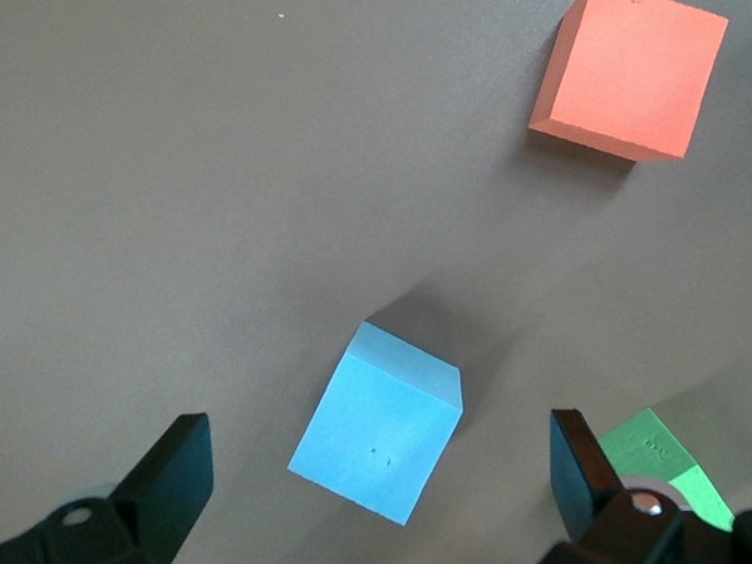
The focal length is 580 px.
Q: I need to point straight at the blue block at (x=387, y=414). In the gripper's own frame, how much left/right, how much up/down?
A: 0.002 m to the left; 0.041 m down.
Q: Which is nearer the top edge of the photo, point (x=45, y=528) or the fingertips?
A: The fingertips.
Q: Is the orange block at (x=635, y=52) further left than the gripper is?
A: No.
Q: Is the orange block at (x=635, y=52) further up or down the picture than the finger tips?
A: Up.
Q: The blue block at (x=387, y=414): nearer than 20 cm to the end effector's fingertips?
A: Yes.
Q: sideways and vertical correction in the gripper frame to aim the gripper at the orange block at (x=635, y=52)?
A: 0.102 m to the right; 0.117 m up.
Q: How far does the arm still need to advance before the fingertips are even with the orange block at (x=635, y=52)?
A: 0.090 m.
